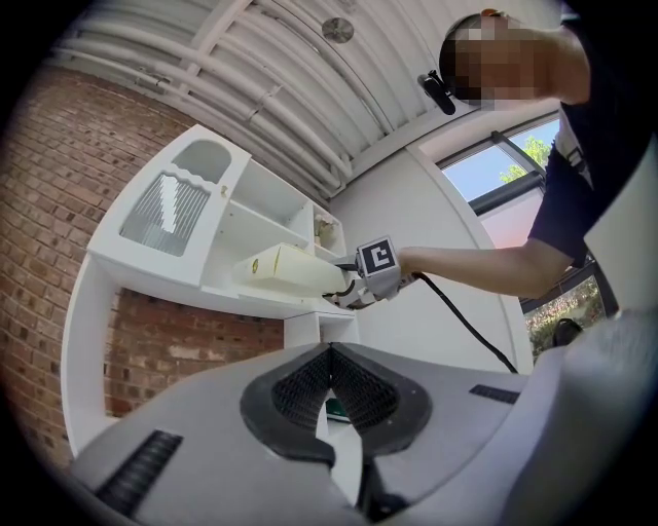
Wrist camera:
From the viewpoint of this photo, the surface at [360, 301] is 0.265 m away.
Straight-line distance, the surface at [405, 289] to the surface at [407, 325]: 0.244 m.
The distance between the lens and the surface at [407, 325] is 0.917 m.
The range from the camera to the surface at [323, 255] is 0.874 m.
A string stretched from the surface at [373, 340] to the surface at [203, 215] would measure 1.185 m.
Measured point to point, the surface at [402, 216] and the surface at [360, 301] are 1.173 m apart.
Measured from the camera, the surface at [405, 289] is 1.008 m away.
